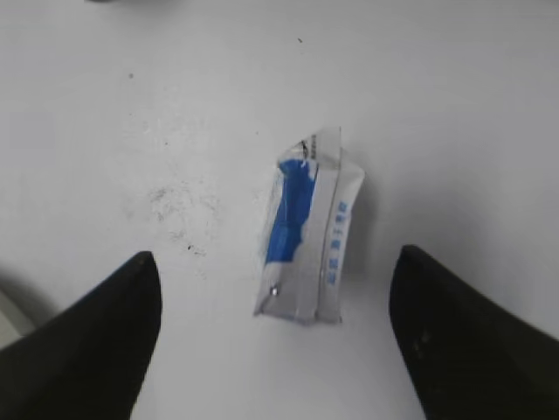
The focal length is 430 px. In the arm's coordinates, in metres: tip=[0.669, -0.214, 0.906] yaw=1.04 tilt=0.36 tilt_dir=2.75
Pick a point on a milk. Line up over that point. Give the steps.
Milk: pixel (306, 231)
Spot straight below the gripper: (281, 251)
Error right in the image ≈ 0.010 m
Error up in the image ≈ 0.008 m
Image right, in the arm's axes = (cos(yaw), sin(yaw)) = (cos(1.04), sin(1.04)) = (0.506, 0.862)
Image up, in the arm's axes = (-sin(yaw), cos(yaw)) = (-0.862, 0.506)
Move = error right × image right + error up × image up = 0.010 × (0.506, 0.862) + 0.008 × (-0.862, 0.506) = (-0.002, 0.013) m
Goal = tip + move = (0.669, -0.214) + (-0.002, 0.013) = (0.667, -0.201) m
Length of the move = √((-0.002)² + 0.013²) = 0.013 m
Lined up before the move (within 0.02 m)? 0.013 < 0.02, so yes
